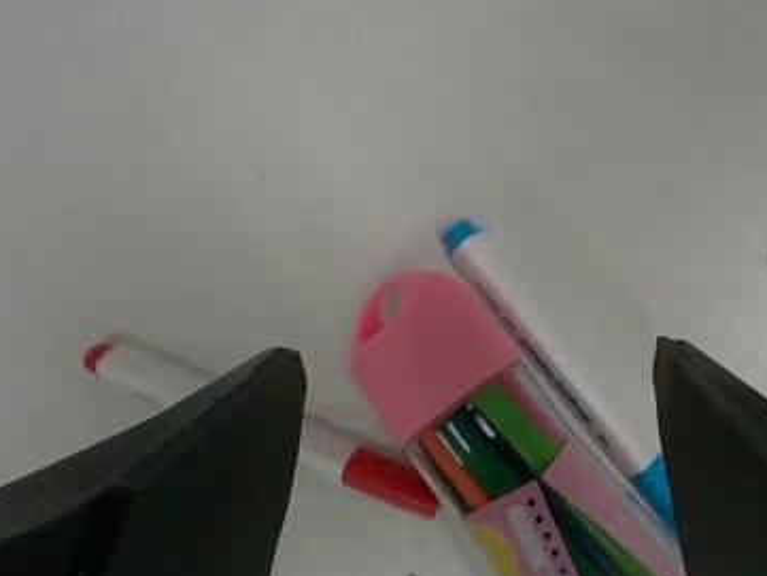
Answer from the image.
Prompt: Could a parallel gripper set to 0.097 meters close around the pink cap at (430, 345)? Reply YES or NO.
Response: YES

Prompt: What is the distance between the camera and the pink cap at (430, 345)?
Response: Approximately 0.224 meters

